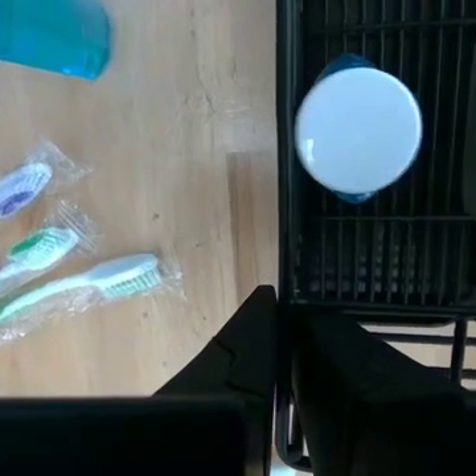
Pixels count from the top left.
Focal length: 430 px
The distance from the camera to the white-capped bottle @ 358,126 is 79 millimeters.
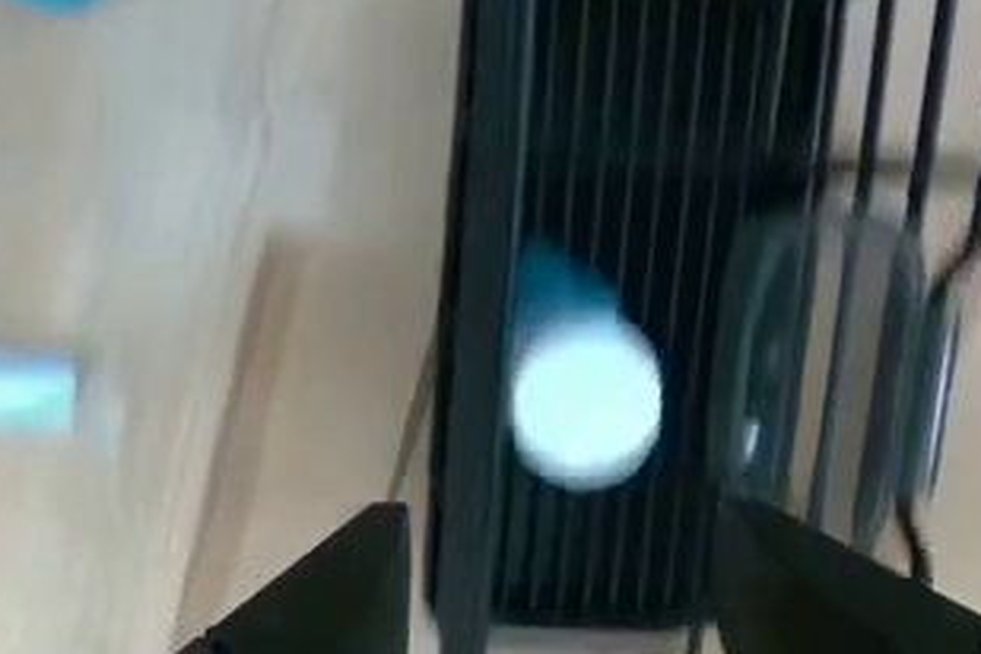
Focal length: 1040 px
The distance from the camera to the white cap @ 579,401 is 153 millimeters.
